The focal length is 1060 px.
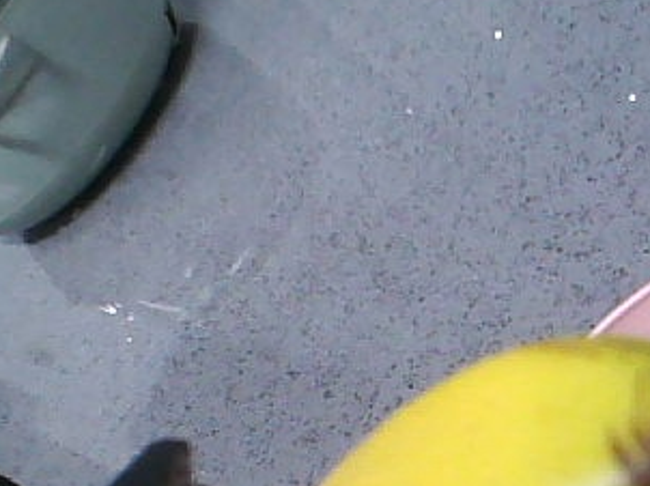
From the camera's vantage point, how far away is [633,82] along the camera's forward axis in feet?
1.46

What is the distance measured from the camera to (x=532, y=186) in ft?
1.50

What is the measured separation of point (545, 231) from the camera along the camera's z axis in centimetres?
43.6

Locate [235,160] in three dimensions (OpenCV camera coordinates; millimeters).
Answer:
(-57, -53, 682)

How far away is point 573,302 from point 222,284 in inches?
10.08

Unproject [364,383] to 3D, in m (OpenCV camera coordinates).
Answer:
(0.018, 0.062, 0.471)

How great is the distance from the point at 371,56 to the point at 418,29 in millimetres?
37

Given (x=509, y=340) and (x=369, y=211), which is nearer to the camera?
(x=509, y=340)

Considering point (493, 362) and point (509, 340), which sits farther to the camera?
point (509, 340)

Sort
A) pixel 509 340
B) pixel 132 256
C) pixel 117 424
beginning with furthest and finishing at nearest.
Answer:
pixel 132 256 > pixel 117 424 > pixel 509 340

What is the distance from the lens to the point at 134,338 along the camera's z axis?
2.137 ft

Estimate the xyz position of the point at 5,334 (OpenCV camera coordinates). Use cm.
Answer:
(-23.1, 6.6, 80.0)

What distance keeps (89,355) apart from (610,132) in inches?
14.93

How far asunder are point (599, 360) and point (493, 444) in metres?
0.01

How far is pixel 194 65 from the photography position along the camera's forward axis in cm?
81.8

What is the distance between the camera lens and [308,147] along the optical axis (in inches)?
24.48

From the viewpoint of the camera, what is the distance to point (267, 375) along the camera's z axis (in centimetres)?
52.8

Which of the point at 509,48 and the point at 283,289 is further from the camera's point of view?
the point at 283,289

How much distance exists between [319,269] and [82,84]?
0.30 metres

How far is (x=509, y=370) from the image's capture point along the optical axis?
0.08 metres

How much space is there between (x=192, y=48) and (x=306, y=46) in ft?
0.57

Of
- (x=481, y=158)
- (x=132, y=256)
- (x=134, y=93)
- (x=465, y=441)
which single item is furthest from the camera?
(x=134, y=93)

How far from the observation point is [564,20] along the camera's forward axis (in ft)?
1.66
